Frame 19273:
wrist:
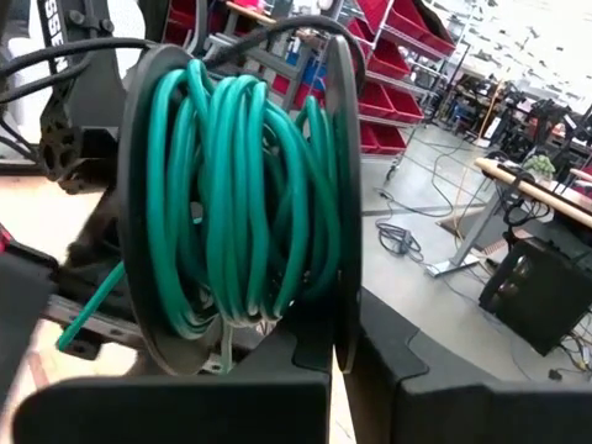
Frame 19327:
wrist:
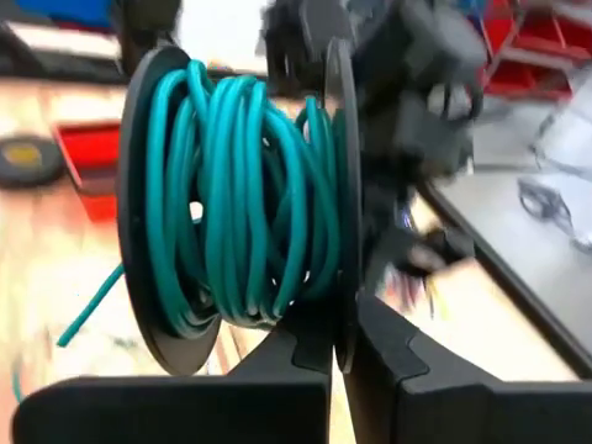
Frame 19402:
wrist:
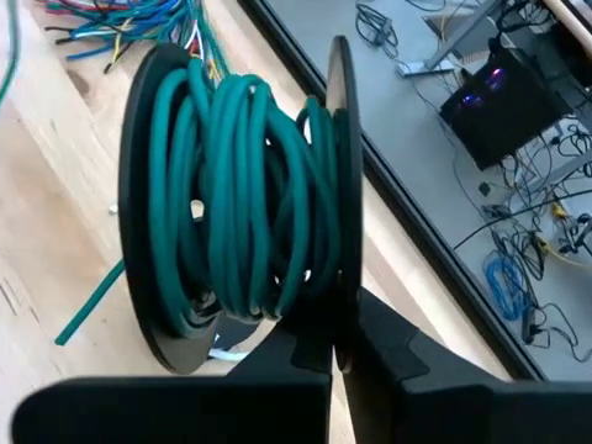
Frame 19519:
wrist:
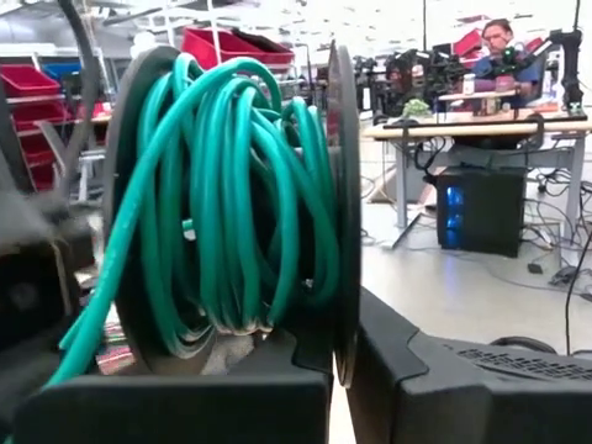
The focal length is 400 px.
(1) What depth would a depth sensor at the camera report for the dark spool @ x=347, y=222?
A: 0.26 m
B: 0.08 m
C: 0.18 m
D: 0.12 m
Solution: B
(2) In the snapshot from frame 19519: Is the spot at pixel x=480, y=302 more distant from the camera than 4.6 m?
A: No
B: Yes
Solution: A
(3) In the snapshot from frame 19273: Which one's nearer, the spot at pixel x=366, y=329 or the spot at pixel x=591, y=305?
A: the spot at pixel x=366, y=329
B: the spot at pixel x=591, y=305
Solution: A
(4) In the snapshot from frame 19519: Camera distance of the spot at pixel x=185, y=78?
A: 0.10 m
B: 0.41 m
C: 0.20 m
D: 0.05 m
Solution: A
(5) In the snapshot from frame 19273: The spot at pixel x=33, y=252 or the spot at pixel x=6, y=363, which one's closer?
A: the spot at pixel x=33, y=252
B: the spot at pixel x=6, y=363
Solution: B
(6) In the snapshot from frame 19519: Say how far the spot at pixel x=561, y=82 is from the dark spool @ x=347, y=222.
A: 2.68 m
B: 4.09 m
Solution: A
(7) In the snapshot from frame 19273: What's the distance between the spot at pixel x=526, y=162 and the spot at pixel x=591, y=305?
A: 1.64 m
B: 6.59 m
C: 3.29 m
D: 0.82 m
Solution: D
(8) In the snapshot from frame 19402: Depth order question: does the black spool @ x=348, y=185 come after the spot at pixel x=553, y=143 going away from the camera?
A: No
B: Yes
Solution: A
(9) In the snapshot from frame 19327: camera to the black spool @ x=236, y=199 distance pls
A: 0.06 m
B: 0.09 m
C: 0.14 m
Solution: B
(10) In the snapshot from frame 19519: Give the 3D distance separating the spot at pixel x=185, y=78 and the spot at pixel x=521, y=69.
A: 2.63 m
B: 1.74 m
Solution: A
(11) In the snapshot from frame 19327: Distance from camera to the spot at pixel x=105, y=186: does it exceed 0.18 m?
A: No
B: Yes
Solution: B
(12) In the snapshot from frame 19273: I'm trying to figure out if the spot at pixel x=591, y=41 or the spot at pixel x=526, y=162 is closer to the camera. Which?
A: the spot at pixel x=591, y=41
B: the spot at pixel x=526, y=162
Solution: B
